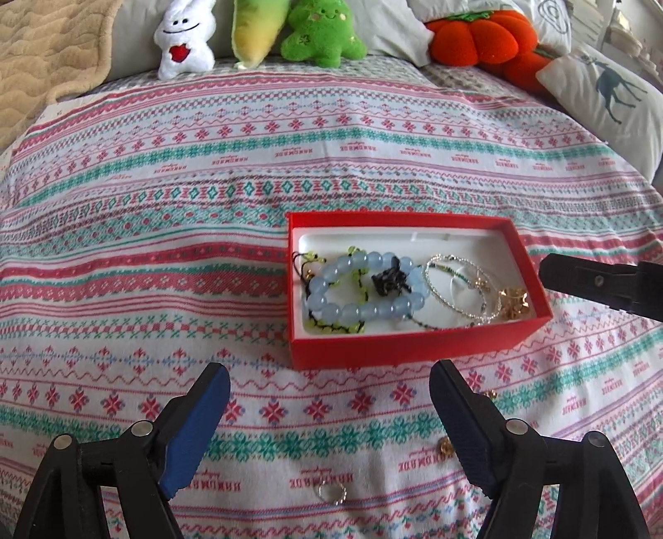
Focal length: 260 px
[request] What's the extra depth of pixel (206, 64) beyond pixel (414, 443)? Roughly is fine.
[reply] 219 millimetres
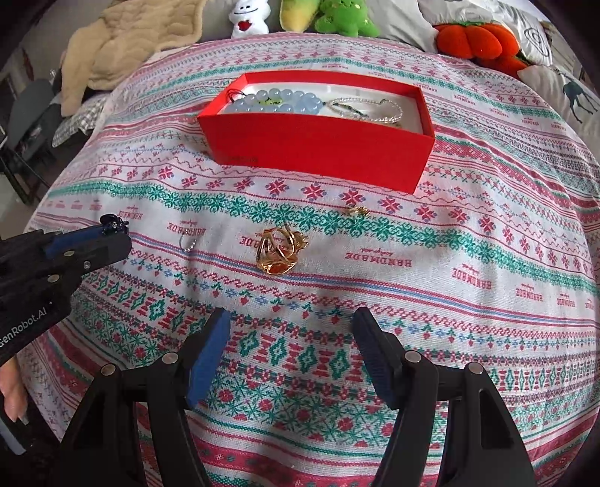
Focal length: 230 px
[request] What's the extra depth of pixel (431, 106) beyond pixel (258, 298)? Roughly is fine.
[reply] 94 millimetres
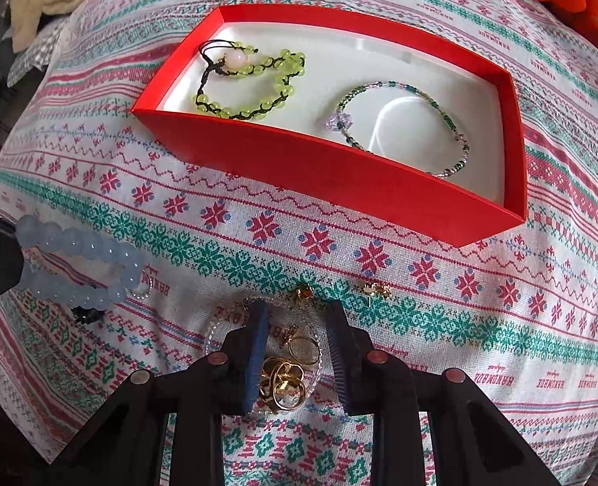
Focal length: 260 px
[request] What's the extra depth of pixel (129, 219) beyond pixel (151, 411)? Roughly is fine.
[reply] 91 millimetres
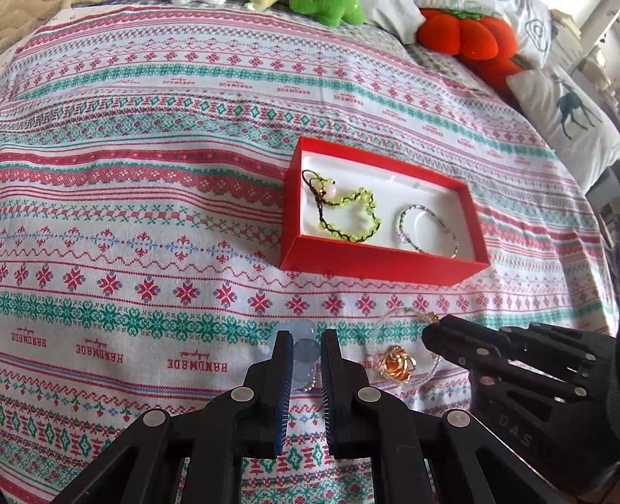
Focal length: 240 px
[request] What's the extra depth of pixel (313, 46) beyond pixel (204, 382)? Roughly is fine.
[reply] 157 millimetres
